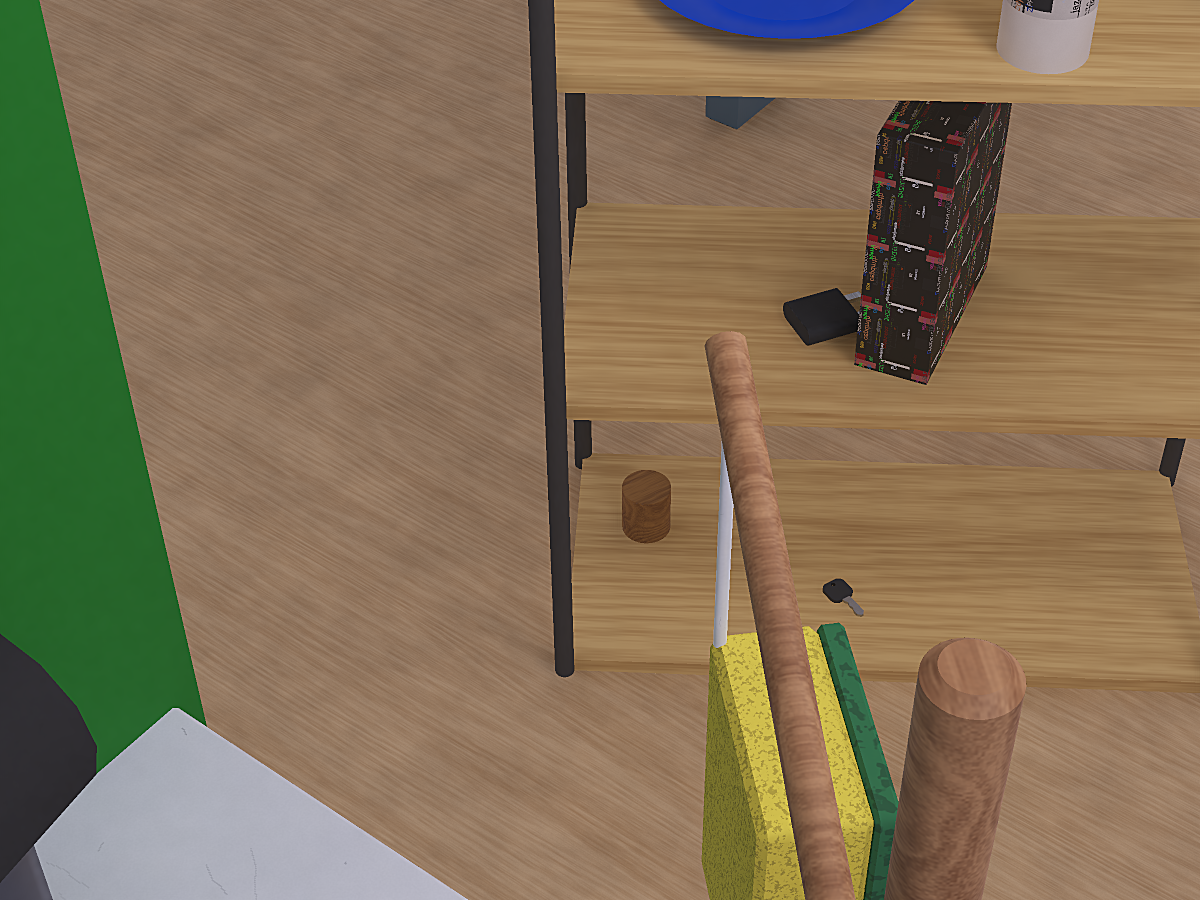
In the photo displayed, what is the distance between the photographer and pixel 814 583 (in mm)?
1761

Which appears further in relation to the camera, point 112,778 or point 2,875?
point 112,778

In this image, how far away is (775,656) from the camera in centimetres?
35.9

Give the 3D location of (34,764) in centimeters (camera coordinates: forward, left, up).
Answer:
(48.6, 13.7, -7.6)

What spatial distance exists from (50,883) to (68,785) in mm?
168

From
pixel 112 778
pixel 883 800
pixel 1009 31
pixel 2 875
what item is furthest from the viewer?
pixel 1009 31

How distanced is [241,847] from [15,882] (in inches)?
6.23

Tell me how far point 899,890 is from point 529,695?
1.445 metres

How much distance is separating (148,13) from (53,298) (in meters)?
2.021

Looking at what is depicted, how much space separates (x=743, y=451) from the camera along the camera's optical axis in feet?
1.250

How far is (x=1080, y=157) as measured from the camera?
224.4 cm

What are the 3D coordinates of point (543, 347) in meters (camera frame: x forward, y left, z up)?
(1.457, 0.041, 0.074)

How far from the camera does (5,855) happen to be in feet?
1.590

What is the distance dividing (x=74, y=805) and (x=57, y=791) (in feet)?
0.613

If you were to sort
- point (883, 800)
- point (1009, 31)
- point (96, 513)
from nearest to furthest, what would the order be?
point (883, 800) → point (96, 513) → point (1009, 31)

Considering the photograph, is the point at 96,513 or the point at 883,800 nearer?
the point at 883,800

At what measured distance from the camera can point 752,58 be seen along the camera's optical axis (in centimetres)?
131.3

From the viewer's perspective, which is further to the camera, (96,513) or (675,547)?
(675,547)

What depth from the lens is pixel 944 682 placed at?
0.230 metres

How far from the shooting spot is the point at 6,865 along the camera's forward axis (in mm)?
489

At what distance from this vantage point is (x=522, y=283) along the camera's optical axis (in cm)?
209.2

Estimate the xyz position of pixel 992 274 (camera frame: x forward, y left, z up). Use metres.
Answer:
(1.610, -0.314, 0.141)

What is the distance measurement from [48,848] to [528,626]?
1.093m
